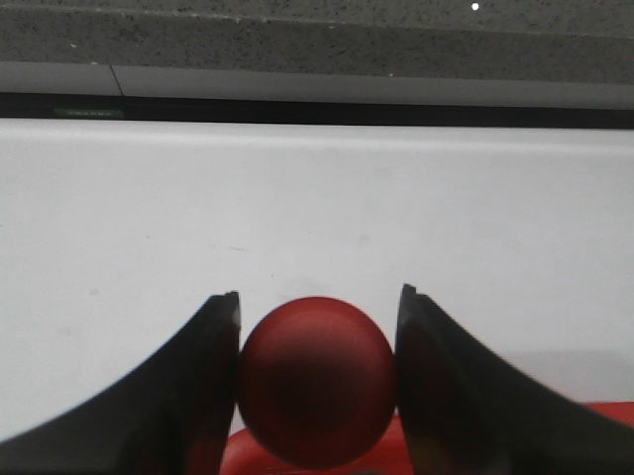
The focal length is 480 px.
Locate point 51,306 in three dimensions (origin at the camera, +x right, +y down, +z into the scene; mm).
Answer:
(-151, 51, 277)

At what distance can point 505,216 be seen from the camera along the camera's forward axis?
330mm

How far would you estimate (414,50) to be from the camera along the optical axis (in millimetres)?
273

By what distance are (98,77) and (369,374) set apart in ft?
0.891

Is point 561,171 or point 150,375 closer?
point 150,375

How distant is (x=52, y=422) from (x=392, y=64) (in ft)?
0.843

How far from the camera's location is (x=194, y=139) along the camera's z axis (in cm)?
32.9

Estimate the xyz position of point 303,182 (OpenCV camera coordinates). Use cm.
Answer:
(-1.0, -2.2, 32.5)

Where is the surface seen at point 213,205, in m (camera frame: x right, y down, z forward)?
(-0.067, -0.007, 0.312)

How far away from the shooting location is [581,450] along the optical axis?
0.061 metres

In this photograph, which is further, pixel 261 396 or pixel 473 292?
pixel 473 292

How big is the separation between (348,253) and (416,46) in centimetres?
12.9

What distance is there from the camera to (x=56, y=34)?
9.96 inches

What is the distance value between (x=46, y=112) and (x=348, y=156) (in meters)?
0.206

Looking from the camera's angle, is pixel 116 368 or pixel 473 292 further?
pixel 473 292

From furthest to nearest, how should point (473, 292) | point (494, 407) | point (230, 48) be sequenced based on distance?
point (473, 292), point (230, 48), point (494, 407)

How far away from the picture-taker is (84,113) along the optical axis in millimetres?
333

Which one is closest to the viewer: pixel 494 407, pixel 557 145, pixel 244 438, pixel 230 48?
pixel 494 407

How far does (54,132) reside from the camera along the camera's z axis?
1.049 ft

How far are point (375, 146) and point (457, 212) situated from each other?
72 millimetres

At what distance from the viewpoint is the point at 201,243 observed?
30.1cm

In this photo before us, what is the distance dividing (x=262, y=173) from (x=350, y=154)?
63 mm

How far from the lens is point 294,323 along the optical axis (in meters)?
0.112
